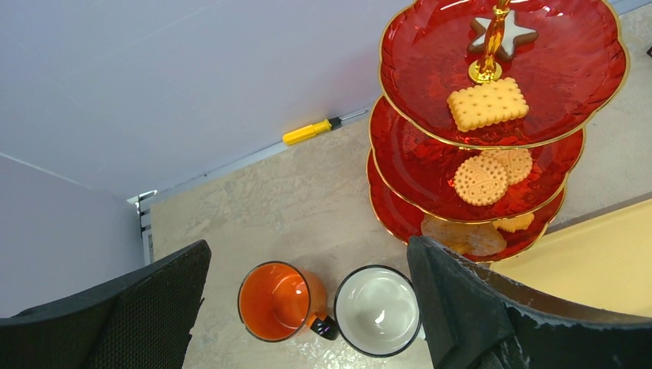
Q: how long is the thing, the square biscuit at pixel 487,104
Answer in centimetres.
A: Judging from the image, the square biscuit at pixel 487,104 is about 5 centimetres long.
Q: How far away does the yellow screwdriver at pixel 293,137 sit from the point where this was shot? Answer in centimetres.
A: Relative to the camera, the yellow screwdriver at pixel 293,137 sits at a depth of 54 centimetres.
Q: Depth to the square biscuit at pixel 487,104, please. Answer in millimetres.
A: The square biscuit at pixel 487,104 is at a depth of 225 millimetres.
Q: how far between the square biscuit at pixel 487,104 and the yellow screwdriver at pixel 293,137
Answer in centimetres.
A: Straight-line distance, the square biscuit at pixel 487,104 to the yellow screwdriver at pixel 293,137: 36 centimetres.
